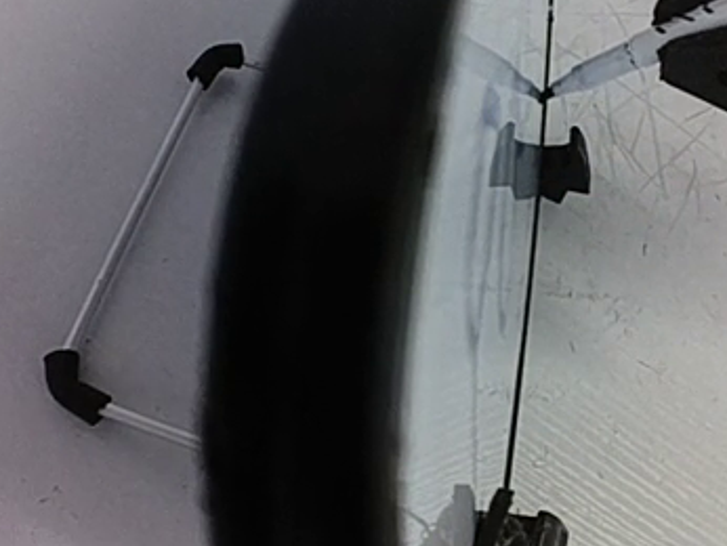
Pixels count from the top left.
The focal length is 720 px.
Operator: What depth does the camera see pixel (x=549, y=414) at? [cm] A rough figure will do. Answer in a sentence.
Robot: I'd estimate 26 cm.
Operator: Along the viewing direction, how far away is pixel (x=32, y=101)? [cm] A rough figure will do. Tell me briefly.
Robot: Looks like 25 cm.
Operator: how much further is pixel (x=580, y=215) than pixel (x=499, y=347) from the cam
[cm] A rough figure will do. Tell me briefly.
Robot: Looks like 4 cm.
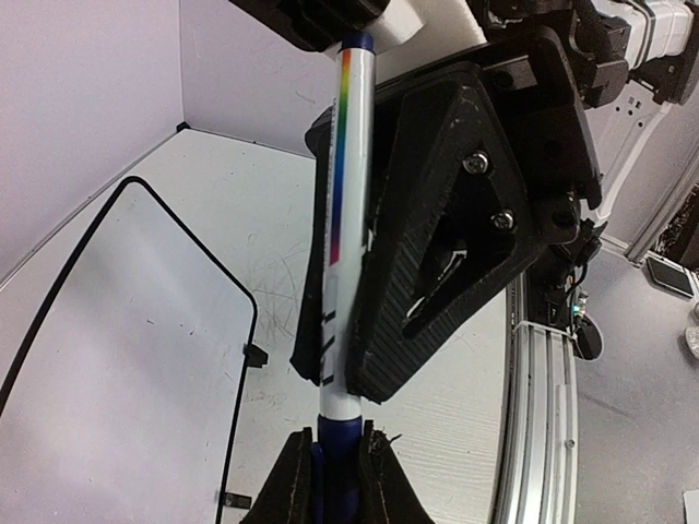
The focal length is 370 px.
Operator: What depth does the camera see pixel (x=236, y=274) at? [cm] A rough figure will do. Answer in a sentence.
Robot: I'd estimate 49 cm.
Operator: Along the viewing direction, how far away is pixel (x=415, y=321)? [cm] A rough figure will do. Tell me briefly.
Robot: Looks like 9 cm.
Operator: how much further is pixel (x=237, y=129) than pixel (x=526, y=392) from the cam
[cm] A rough figure will do. Tell me briefly.
Robot: Looks like 38 cm.
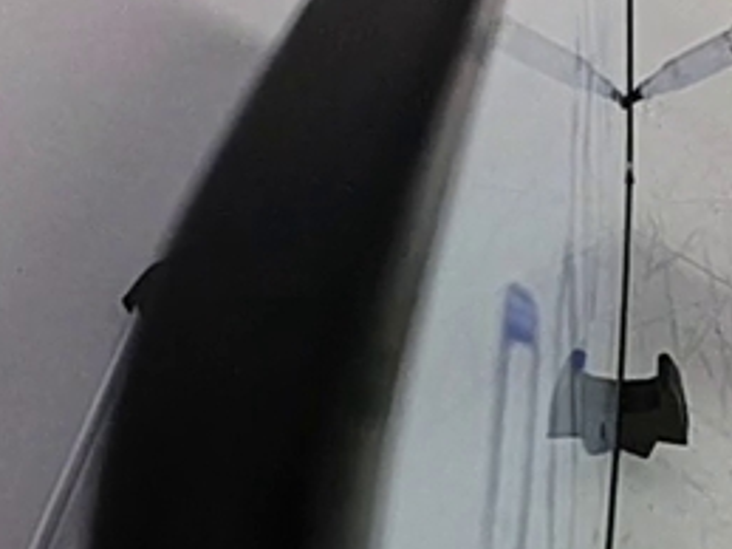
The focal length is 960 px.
Operator: What depth does the camera see pixel (x=693, y=533) at? [cm] A rough figure will do. Answer in a sentence.
Robot: I'd estimate 28 cm.
Operator: Along the viewing direction, how far away is pixel (x=580, y=307)? [cm] A rough figure will do. Tell me briefly.
Robot: Looks like 31 cm.
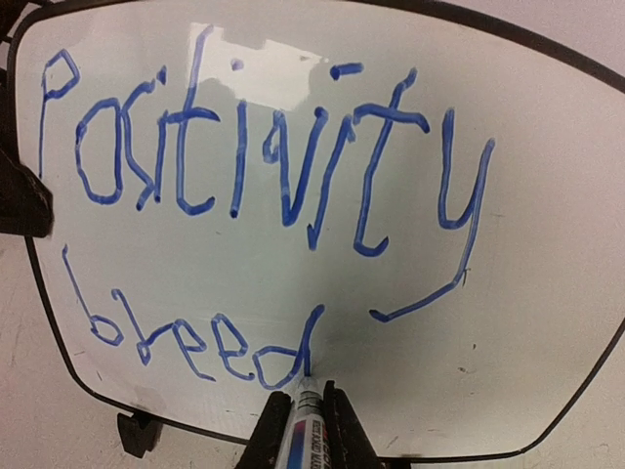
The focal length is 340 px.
Operator: What depth does the camera see pixel (x=307, y=34) at? [cm] A rough figure will do. Answer in a sentence.
Robot: I'd estimate 9 cm.
Operator: Along the viewing direction, how far away is pixel (x=182, y=92)? [cm] A rough figure will do. Tell me briefly.
Robot: Looks like 10 cm.
